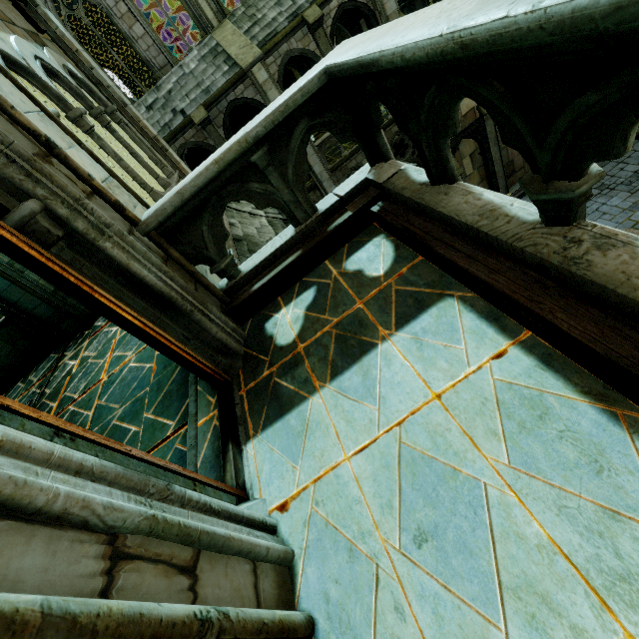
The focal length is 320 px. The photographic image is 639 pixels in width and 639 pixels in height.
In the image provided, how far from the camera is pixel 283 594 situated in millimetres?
1473

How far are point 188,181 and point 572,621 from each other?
326 centimetres

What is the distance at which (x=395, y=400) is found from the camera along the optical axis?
6.08 feet

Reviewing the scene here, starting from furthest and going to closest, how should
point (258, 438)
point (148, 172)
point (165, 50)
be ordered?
point (165, 50) > point (148, 172) > point (258, 438)

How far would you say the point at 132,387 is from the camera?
4270mm

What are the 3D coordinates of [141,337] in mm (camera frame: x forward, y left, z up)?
(2301, 1283, -133)

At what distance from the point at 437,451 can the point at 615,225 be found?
2042 cm

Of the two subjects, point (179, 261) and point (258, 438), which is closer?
point (258, 438)

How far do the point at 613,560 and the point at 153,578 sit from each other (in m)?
1.52

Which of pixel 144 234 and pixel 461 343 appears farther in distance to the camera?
pixel 144 234

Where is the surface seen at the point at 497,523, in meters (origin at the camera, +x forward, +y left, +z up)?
(1.28, -0.71, -0.82)

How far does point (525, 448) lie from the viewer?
138cm

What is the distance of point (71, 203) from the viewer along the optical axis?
6.82ft

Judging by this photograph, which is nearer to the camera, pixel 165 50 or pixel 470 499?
pixel 470 499

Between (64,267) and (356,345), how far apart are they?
1.91m

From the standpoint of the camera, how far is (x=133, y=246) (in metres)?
2.38

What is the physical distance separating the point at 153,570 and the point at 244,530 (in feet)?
1.72

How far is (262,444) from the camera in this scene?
2.20 m

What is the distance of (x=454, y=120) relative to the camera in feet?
6.04

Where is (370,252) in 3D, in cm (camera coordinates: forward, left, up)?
(288, -46, 61)

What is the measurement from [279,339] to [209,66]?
1635cm

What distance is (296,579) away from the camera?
1562 millimetres

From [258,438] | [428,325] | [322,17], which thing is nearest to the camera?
[428,325]
